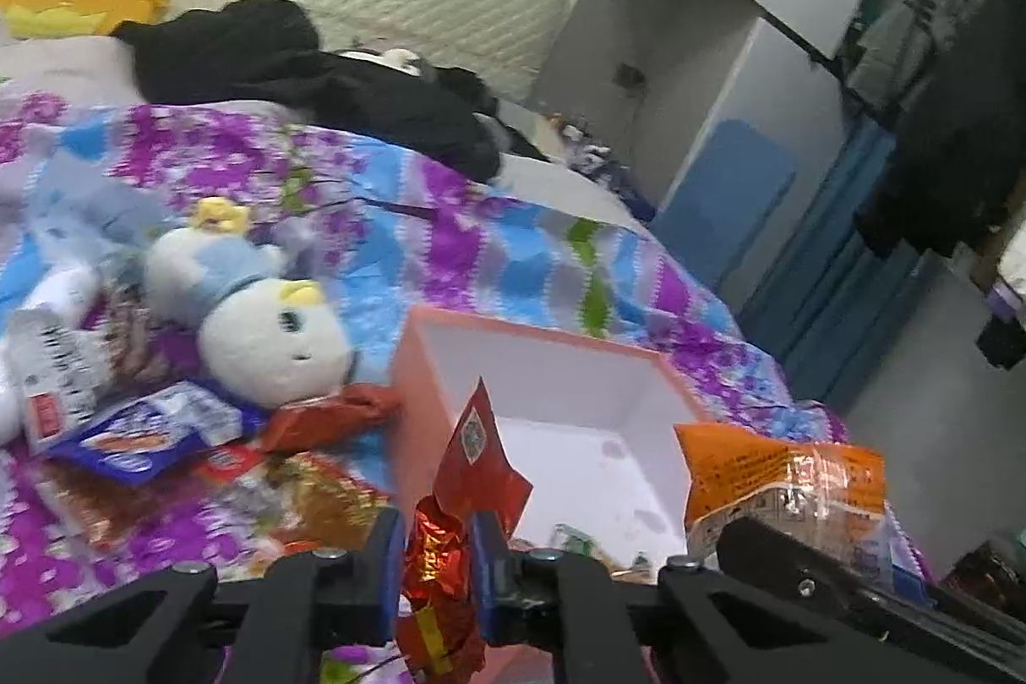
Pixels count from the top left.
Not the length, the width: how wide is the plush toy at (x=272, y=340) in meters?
Roughly 0.098 meters.
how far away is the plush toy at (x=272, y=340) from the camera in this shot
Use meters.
Roughly 0.511 meters.
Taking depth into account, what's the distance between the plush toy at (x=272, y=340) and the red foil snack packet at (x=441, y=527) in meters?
Roughly 0.395 meters.
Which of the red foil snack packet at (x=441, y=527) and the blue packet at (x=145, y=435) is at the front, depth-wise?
The red foil snack packet.
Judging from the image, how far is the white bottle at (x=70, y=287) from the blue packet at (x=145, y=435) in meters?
Roughly 0.186 meters.
